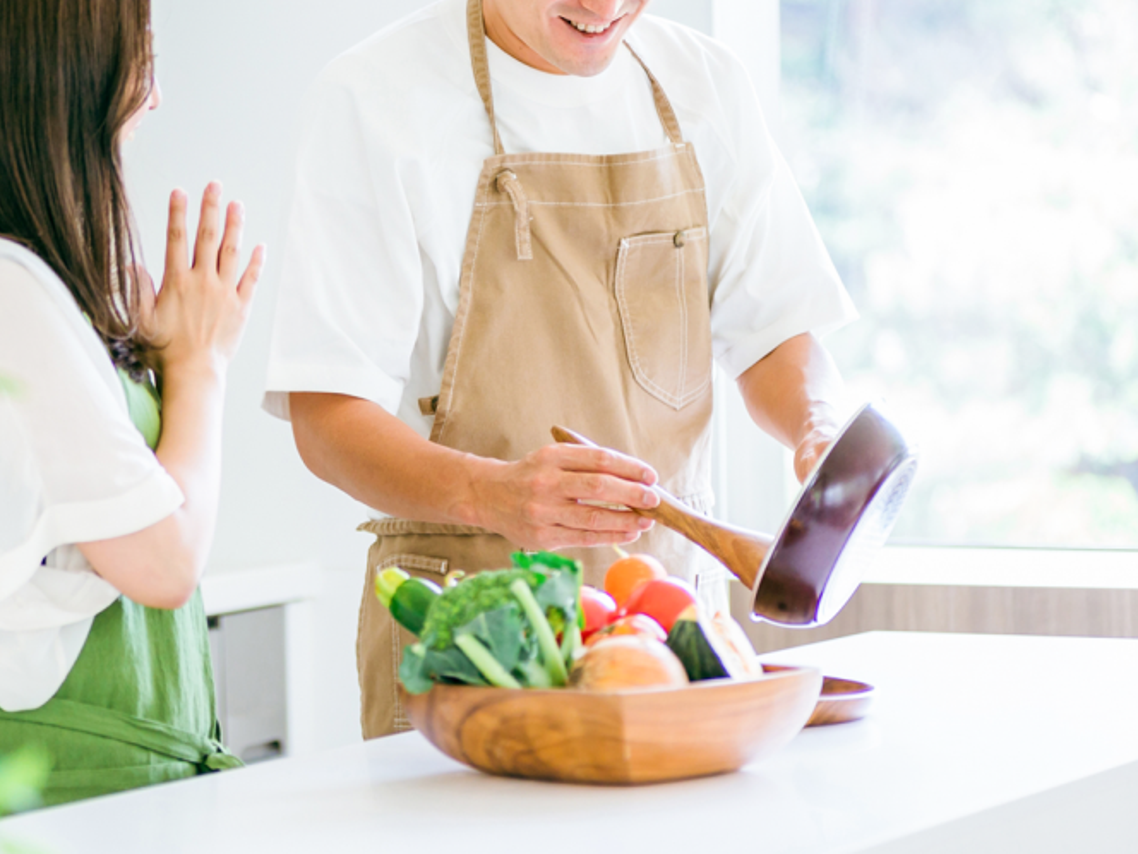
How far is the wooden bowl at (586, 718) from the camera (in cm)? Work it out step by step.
Edge pixels: (410, 721), (819, 697)
True size ≈ 26.3 cm
Size in pixels = √((819 - 410)² + (721 - 697)²) = 410 px
Focal length ≈ 3650 px
Distance from the camera = focal length · true size / size in pixels = 3650 · 26.3 / 410 = 234.1 cm
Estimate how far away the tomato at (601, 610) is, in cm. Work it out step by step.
Edge pixels: (586, 584), (586, 637)
True size ≈ 3.5 cm
Size in pixels = 637 - 584 = 53 px
Distance from the camera = focal length · true size / size in pixels = 3650 · 3.5 / 53 = 241.0 cm
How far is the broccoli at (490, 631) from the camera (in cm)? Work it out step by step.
Edge pixels: (408, 647), (581, 647)
True size ≈ 11.2 cm
Size in pixels = 581 - 408 = 173 px
Distance from the camera = focal length · true size / size in pixels = 3650 · 11.2 / 173 = 236.3 cm
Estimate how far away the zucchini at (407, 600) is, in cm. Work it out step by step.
Edge pixels: (373, 581), (428, 609)
True size ≈ 4.1 cm
Size in pixels = √((428 - 373)² + (609 - 581)²) = 62 px
Distance from the camera = focal length · true size / size in pixels = 3650 · 4.1 / 62 = 241.4 cm
